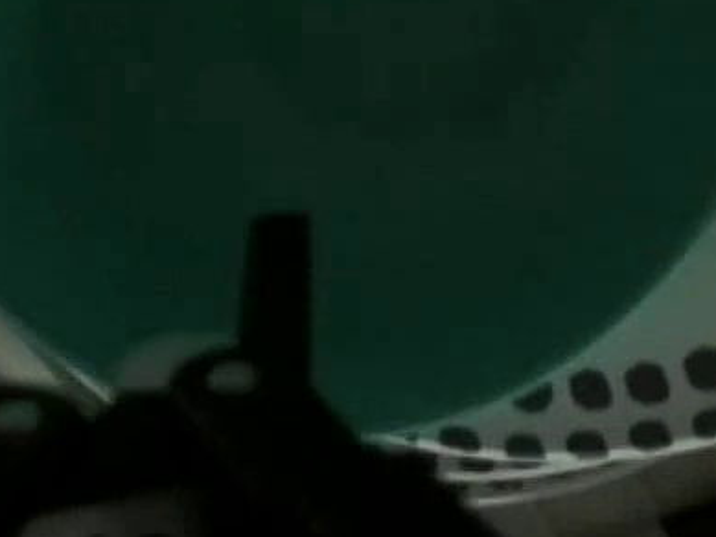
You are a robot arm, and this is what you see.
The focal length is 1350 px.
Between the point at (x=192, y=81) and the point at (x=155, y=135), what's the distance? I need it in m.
Estimated: 0.013 m.
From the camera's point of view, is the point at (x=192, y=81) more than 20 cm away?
yes
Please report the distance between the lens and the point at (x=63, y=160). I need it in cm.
The depth is 25.3 cm.
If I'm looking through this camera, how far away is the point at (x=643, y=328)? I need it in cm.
Estimated at 27.1 cm.
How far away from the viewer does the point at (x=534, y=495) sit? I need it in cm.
I'd say 40.0 cm.
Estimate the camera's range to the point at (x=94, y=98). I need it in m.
Somewhere near 0.258 m.
